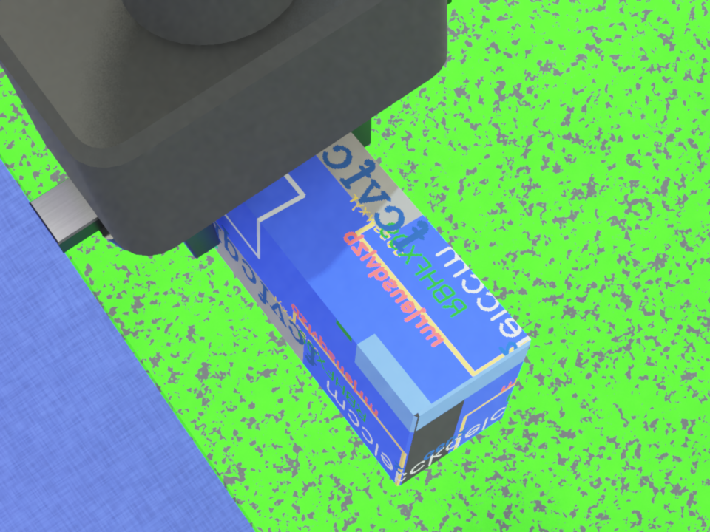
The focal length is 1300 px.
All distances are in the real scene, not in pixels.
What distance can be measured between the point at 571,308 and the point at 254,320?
175 mm

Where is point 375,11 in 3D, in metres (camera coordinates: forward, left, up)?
(0.310, -0.005, 0.060)

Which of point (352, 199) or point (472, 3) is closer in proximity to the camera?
point (352, 199)

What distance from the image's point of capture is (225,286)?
71.8 cm

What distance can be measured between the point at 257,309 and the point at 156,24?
0.430m

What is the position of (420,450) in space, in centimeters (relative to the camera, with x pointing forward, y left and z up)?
(36.2, -1.8, -5.1)

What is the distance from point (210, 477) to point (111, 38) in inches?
46.47

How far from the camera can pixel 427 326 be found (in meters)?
0.350

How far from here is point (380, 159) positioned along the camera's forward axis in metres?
0.715

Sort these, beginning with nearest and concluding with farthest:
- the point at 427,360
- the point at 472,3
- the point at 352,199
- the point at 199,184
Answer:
1. the point at 199,184
2. the point at 427,360
3. the point at 352,199
4. the point at 472,3

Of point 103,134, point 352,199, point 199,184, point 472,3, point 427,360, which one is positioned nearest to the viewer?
point 103,134

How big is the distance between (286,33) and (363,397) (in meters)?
0.111

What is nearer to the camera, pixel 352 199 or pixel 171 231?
pixel 171 231

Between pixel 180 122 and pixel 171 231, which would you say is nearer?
pixel 180 122

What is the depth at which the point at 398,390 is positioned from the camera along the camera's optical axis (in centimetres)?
34.0

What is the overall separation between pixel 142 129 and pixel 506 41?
44.8cm

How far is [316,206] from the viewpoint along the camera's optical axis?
368 mm

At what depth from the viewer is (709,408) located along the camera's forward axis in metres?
0.723

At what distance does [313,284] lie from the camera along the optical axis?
1.163 feet

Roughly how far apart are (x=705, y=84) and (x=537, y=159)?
0.331ft

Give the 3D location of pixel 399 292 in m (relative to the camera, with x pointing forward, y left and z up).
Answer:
(0.355, -0.012, -0.007)

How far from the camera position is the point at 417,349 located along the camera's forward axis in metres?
0.346

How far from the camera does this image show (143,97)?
29.7cm
